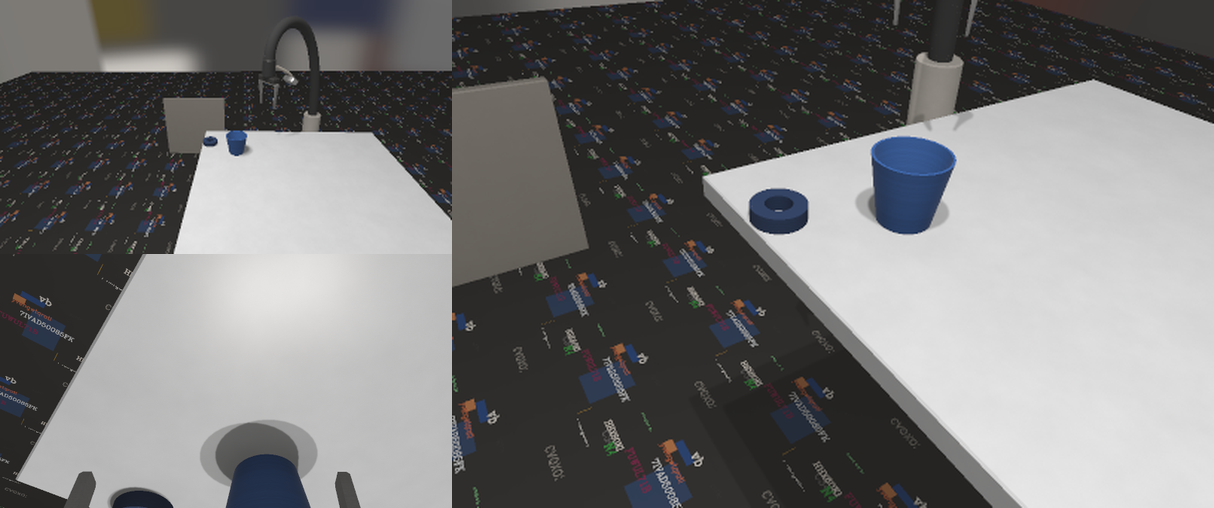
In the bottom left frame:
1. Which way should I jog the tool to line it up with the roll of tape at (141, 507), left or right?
Left, as far as I can tell.
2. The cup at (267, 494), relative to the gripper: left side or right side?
It's right for the cup at (267, 494).
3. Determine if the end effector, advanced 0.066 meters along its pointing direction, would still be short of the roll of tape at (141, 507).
Yes.
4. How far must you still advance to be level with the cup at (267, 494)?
Something like 10.3 centimeters.
